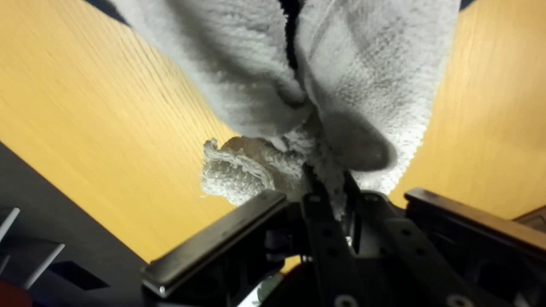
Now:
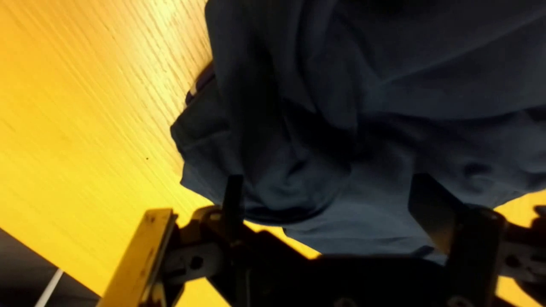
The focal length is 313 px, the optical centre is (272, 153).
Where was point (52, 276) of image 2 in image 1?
[9, 215]
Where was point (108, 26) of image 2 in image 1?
out of view
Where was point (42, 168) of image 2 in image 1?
out of view
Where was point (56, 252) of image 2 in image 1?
out of view
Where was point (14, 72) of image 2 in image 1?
out of view
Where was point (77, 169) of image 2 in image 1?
out of view
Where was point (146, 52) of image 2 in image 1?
out of view
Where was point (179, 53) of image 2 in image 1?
out of view
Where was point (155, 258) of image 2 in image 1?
on the gripper
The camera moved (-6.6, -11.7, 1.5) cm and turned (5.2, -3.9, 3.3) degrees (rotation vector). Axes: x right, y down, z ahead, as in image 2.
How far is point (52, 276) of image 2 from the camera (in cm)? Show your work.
In image 1: (9, 215)
Lens distortion: small
With the camera's turn undone = (9, 215) rotated by (-5.2, 3.9, -3.3) degrees = (42, 255)
Shift in y = 255 - 276 = -21 px
Pixels from centre = 255 - 153 = 102 px
Depth = (focal length × move down - pixels from centre × move ahead) / shift = (313 × (-11.7) - 102 × 1.5) / (-21) = (-3662.1 - 153) / (-21) = -3815.1 / (-21) = 181.7 cm
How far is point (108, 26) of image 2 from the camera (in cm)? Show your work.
In image 1: out of view, so can't triangulate
Depth by eye ≈ 17.9 cm
